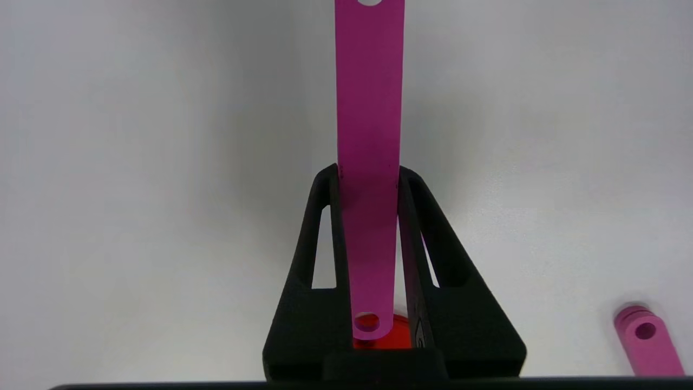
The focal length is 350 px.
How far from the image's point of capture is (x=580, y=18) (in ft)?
0.451

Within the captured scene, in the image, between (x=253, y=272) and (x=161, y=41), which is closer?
(x=161, y=41)

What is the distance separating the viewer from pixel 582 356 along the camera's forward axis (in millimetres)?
175

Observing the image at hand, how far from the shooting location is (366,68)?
0.105 metres

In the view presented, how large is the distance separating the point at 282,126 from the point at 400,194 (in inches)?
2.72

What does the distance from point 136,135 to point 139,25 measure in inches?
1.93

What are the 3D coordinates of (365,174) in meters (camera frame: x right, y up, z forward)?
(0.008, 0.006, 0.117)

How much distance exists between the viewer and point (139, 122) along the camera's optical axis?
163mm

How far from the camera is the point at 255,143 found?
161 millimetres

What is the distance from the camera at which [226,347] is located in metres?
0.190

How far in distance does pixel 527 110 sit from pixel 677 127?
0.202 ft

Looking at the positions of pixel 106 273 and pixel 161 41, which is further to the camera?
pixel 106 273

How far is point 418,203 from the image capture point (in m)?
0.113

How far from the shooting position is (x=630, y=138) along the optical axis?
0.483 feet

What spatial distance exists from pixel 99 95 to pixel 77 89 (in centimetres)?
1.1

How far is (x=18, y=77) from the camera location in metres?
0.163

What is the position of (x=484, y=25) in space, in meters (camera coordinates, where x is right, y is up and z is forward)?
(0.058, 0.068, 0.141)

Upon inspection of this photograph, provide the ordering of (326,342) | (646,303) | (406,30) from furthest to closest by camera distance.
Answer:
(646,303) → (406,30) → (326,342)

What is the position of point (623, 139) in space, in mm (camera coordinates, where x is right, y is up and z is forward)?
(120, 23, 147)

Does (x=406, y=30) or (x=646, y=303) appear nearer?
(x=406, y=30)

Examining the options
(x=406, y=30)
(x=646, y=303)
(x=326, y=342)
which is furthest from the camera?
(x=646, y=303)

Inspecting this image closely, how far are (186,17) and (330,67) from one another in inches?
2.60

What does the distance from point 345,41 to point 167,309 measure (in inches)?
6.57
